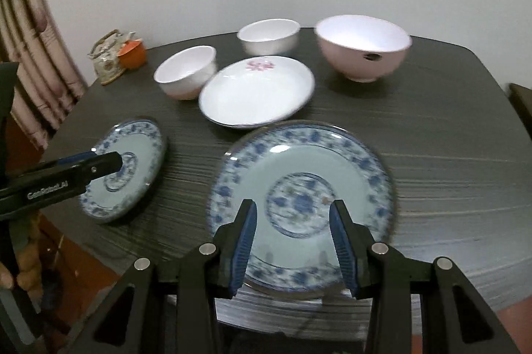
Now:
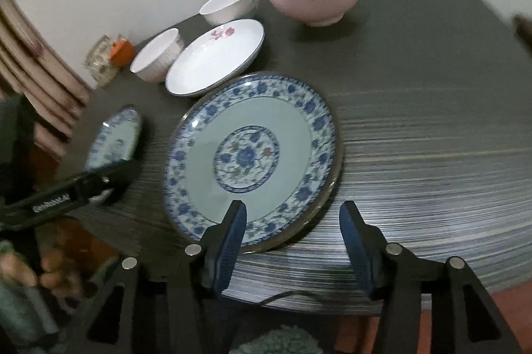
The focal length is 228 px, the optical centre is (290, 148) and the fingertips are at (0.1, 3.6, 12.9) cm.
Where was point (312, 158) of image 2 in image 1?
[370, 211]
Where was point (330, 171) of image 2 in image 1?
[389, 224]
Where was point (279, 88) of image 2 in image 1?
[333, 140]
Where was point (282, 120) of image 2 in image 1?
[337, 172]
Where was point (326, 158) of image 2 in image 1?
[384, 212]
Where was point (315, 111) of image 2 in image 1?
[370, 169]
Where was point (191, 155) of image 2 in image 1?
[238, 192]
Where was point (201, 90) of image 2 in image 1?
[245, 125]
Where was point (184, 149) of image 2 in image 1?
[229, 185]
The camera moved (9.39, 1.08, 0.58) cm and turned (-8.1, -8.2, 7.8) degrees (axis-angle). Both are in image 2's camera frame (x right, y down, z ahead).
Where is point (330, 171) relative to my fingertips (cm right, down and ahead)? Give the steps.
Match in image 1: (389, 224)
Lens distortion: too large to triangulate
Depth ≈ 17.2 cm
Right of the camera = (x - centre x) · depth / focal length = (330 - 290) · 17.2 / 228 = 3.0 cm
Down from the camera = (y - centre y) · depth / focal length = (171 - 148) · 17.2 / 228 = 1.7 cm
From the fingertips = (right, down, depth) - fingertips = (3.0, 1.7, 17.2) - (0.1, 3.6, 12.9) = (2.9, -1.9, 4.3) cm
Between the fingers? no
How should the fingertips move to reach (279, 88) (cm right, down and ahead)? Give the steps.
Match in image 1: (333, 140)
Lens distortion: small
Corrected for the turn = (333, 140) rotated by (8.1, 8.2, -7.8) degrees = (365, 98)
Parallax in x = 365 - 279 = 86 px
Pixels from centre = 365 - 290 = 75 px
Depth = (focal length · move right - pixels from centre · move ahead) / parallax = (228 · 9.39 - 75 · 0.58) / 86 = (2140.92 - 43.5) / 86 = 2097.42 / 86 = 24.4 cm
Right of the camera ≈ -1.2 cm
Down from the camera ≈ -6.6 cm
From the fingertips = (right, down, depth) - fingertips = (-1.2, -6.6, 24.4) - (0.1, 3.6, 12.9) = (-1.3, -10.2, 11.5) cm
Between the fingers? no
